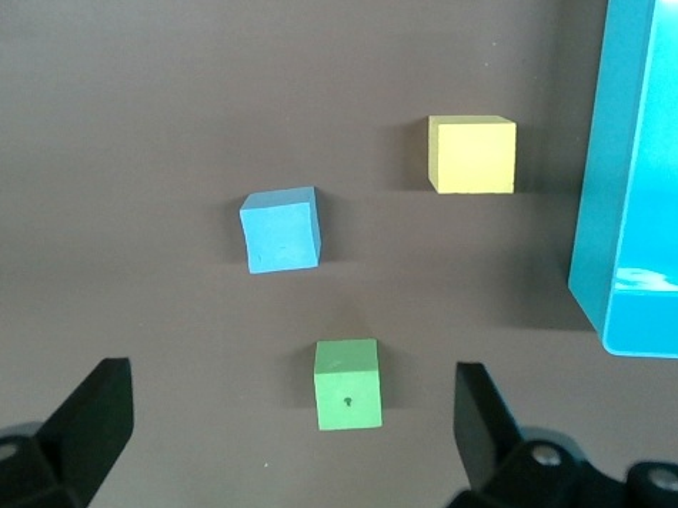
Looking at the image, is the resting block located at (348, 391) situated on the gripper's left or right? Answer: Looks like right.
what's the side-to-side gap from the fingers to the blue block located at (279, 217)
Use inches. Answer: 1.3 inches left or so.
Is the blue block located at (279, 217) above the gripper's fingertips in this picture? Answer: Yes.
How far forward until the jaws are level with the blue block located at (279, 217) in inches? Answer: Close to 12.2 inches.
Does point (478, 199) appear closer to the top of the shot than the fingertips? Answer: Yes.
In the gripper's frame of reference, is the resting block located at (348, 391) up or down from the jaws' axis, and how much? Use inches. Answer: Move 7.3 inches down.
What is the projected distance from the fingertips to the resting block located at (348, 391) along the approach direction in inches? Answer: About 13.1 inches.
